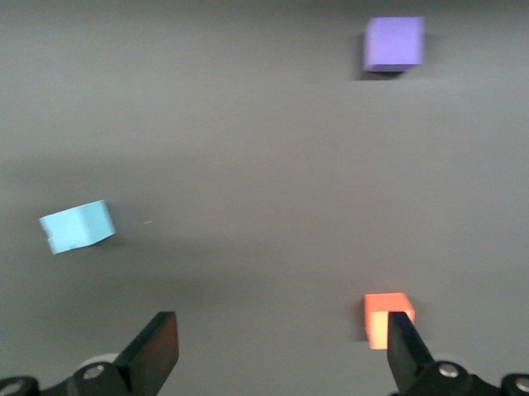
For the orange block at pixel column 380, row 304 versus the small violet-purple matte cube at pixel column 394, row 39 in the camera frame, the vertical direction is down.
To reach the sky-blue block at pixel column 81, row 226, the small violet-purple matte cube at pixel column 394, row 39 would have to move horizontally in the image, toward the left.
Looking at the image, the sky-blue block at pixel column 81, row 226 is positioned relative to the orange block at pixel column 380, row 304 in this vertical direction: up.
